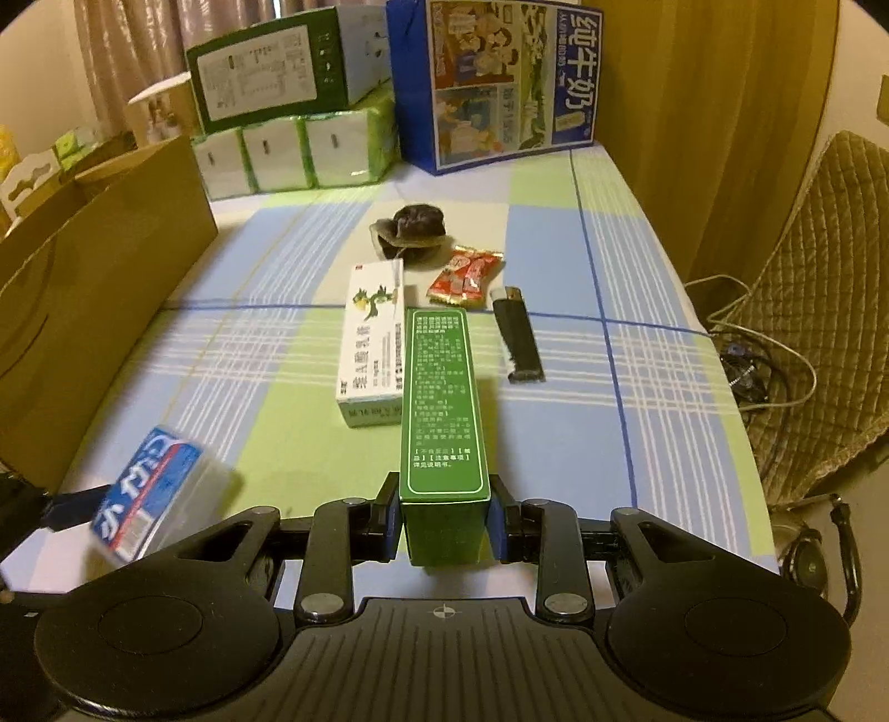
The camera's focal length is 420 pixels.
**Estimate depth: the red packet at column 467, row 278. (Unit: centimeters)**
~30.6 centimeters

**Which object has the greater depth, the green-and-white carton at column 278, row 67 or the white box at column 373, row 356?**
the green-and-white carton

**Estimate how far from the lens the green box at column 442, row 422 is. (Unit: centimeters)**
~13.6 centimeters

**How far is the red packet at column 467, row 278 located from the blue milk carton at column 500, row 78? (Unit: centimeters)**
~30.9 centimeters

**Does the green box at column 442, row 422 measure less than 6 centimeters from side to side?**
yes

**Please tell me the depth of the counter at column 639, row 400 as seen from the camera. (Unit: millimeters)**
~247 millimeters

